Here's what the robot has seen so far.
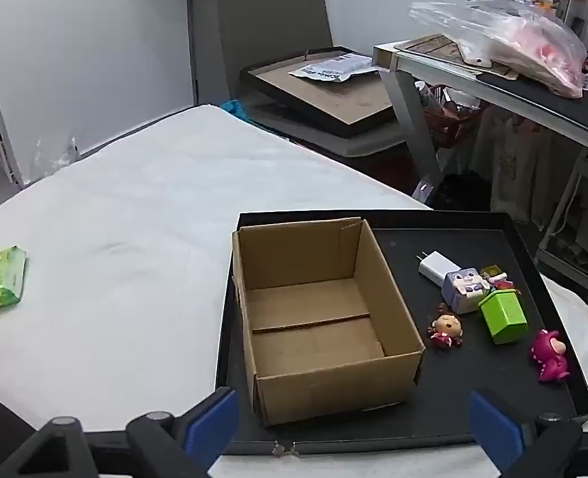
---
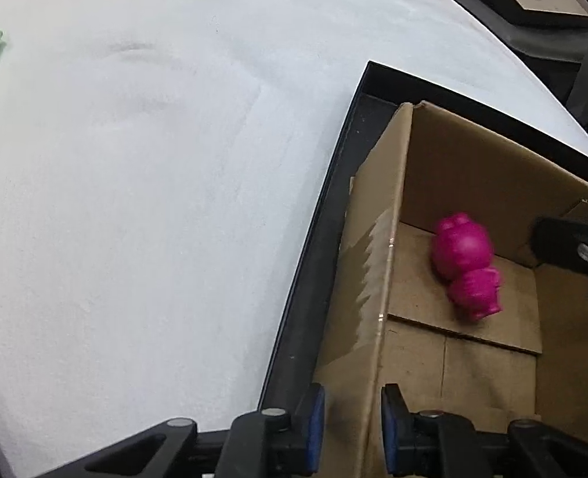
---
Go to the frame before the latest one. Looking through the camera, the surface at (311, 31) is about one hundred eighteen centimetres away.
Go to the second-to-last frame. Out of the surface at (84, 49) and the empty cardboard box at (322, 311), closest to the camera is the empty cardboard box at (322, 311).
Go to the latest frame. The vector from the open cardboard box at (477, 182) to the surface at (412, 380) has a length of twelve centimetres.
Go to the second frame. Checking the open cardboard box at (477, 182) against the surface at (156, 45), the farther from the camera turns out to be the surface at (156, 45).
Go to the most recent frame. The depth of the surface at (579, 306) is twenty-two centimetres.
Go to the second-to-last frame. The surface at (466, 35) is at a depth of fifty-six centimetres.
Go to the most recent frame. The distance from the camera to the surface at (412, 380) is twenty-two centimetres.
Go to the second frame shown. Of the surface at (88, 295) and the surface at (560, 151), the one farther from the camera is the surface at (560, 151).
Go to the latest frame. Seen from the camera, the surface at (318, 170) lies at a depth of twenty-nine centimetres.
